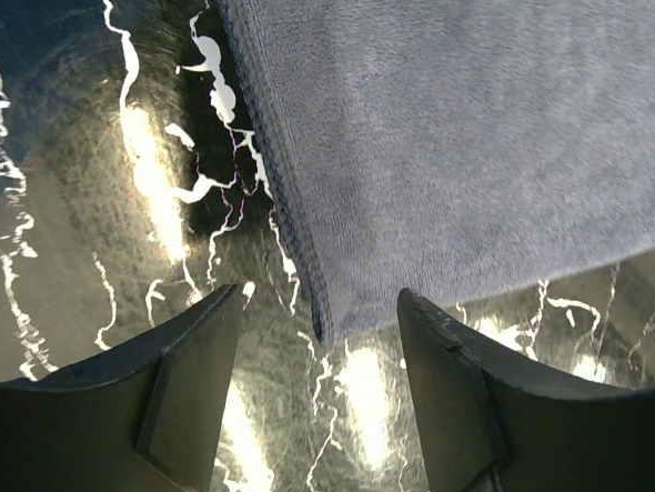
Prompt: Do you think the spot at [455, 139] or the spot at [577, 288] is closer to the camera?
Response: The spot at [455, 139] is in front.

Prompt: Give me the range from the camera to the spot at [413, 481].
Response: Approximately 263 mm.

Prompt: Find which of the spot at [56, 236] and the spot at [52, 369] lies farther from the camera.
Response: The spot at [52, 369] sits farther back.

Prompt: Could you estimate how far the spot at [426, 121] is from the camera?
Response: Estimated at 156 mm.

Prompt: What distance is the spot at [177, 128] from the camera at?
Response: Somewhere near 151 mm.

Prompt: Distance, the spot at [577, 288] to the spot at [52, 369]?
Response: About 249 mm.

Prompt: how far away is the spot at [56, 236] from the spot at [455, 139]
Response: Just about 153 mm.

